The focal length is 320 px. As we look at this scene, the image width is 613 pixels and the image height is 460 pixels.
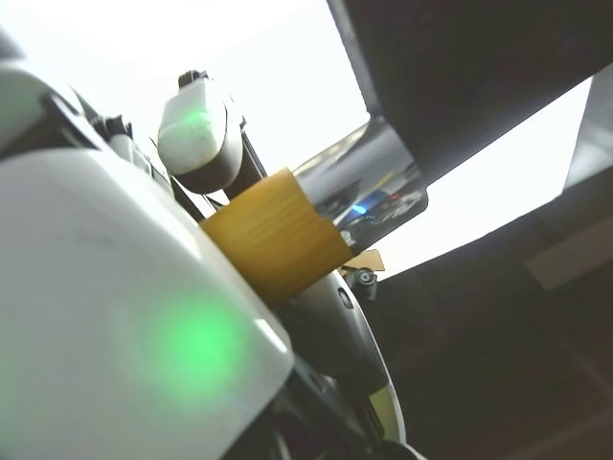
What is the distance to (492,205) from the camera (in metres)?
0.556

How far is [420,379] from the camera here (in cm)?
177.1

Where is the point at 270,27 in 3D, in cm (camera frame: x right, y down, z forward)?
(-4.4, -21.0, 28.3)

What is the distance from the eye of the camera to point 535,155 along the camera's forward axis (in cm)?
48.4

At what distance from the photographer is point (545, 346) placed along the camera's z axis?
1.522m

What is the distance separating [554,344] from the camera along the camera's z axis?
1.505 metres

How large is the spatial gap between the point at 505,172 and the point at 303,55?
0.372 meters

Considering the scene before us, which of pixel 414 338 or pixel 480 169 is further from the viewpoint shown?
pixel 414 338

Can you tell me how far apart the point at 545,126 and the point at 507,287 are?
137.5 cm

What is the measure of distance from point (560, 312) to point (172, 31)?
1.865 m

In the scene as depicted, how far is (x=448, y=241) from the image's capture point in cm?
61.1

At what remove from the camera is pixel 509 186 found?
528mm

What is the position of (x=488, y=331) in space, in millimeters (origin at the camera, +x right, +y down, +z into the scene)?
(891, 385, 1644)

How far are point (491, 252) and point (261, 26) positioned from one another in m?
1.652

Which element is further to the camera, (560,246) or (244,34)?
(560,246)

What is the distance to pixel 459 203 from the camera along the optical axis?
1.751 feet

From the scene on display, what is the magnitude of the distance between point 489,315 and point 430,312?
301mm

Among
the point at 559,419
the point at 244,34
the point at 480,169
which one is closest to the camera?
the point at 244,34

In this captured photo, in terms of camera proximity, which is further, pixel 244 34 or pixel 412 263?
pixel 412 263

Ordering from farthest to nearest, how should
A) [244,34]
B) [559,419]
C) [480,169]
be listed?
[559,419]
[480,169]
[244,34]

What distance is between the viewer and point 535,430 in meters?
1.436

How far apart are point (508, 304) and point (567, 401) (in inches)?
19.45

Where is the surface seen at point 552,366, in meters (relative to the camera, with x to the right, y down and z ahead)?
(1.127, 0.526, 1.492)
